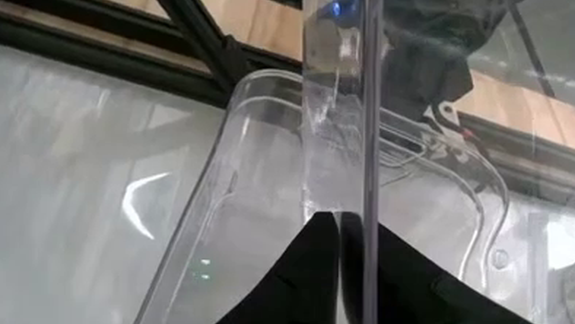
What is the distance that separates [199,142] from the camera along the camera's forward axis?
0.395 m

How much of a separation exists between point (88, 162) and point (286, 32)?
261 millimetres

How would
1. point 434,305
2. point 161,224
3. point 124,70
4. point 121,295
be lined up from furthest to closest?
1. point 124,70
2. point 161,224
3. point 121,295
4. point 434,305

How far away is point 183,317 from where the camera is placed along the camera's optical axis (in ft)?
1.013

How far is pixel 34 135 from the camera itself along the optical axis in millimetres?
351

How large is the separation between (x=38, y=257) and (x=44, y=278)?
1.4 centimetres

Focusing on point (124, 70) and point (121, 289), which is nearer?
point (121, 289)

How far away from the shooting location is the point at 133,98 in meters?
0.401

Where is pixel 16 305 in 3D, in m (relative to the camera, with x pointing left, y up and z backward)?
(0.155, -0.083, -0.279)

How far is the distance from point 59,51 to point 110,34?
51 millimetres

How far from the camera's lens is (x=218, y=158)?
0.391 m

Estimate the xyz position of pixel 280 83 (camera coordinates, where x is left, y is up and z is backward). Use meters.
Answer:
(0.006, 0.071, -0.435)

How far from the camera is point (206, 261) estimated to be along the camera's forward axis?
0.336 metres

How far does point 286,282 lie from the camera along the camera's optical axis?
0.072 m

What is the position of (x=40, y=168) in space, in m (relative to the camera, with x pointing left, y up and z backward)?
(0.171, -0.005, -0.336)

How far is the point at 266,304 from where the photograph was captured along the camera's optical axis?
2.60 inches

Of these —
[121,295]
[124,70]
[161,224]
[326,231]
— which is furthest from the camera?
[124,70]

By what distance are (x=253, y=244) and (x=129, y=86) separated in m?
0.172

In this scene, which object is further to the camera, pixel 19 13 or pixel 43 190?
pixel 19 13

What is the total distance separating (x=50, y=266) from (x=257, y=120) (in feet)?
0.662

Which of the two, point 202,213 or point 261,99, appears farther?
point 261,99

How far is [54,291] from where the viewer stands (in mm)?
290

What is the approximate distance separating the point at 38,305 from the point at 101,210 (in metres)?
0.073
